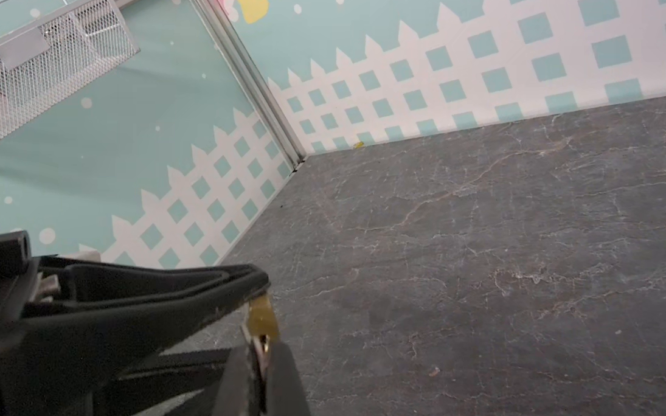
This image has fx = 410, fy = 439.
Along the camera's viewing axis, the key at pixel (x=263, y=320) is 0.13 metres out.
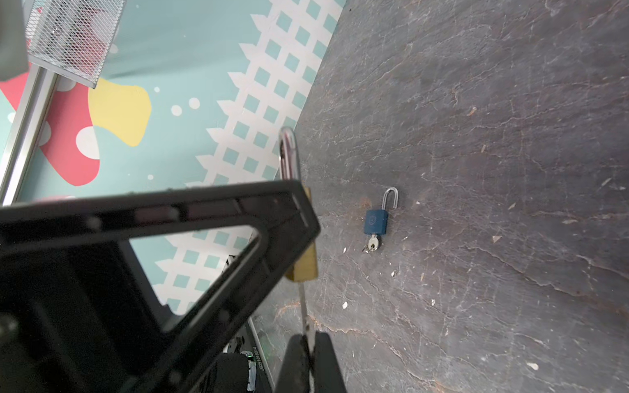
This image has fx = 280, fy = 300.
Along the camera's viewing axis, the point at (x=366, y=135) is 0.37 metres out.
